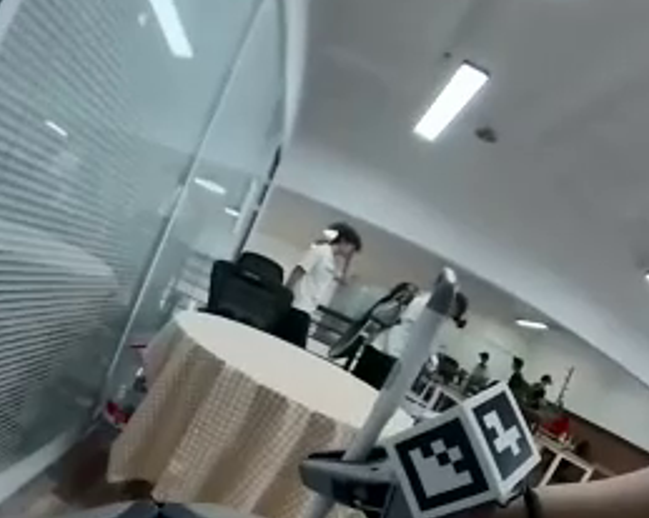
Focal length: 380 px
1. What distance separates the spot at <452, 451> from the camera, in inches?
About 10.0 in.
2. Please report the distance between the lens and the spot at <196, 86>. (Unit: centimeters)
About 121.1 cm.
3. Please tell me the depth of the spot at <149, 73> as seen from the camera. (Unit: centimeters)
About 87.4 cm.
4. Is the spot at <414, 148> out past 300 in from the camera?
Nope.
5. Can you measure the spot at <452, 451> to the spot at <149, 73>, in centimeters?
About 101.0 cm.
